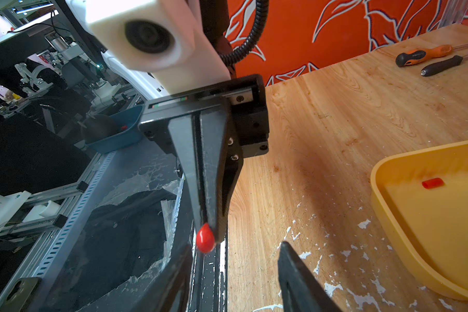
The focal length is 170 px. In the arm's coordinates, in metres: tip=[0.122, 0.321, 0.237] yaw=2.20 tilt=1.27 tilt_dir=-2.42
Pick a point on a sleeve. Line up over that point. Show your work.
Sleeve: at (205, 241)
Going straight down, the gripper lands at: (281, 307)
Gap right in the image ≈ -0.016 m
Gap up in the image ≈ 0.004 m
Image right, in the arm's axes = (cos(yaw), sin(yaw)) = (cos(2.20), sin(2.20)) = (-0.589, 0.808)
Image up, in the arm's axes = (-sin(yaw), cos(yaw)) = (-0.808, -0.589)
Move = gap right × image right + gap up × image up = -0.016 × (-0.589, 0.808) + 0.004 × (-0.808, -0.589) = (0.006, -0.015) m
Goal = tip + move = (0.122, 0.321) + (0.006, -0.015) = (0.128, 0.306) m
Length of the move = √(0.006² + (-0.015)²) = 0.016 m
Lined up already (within 0.02 m)? 0.016 < 0.02, so yes
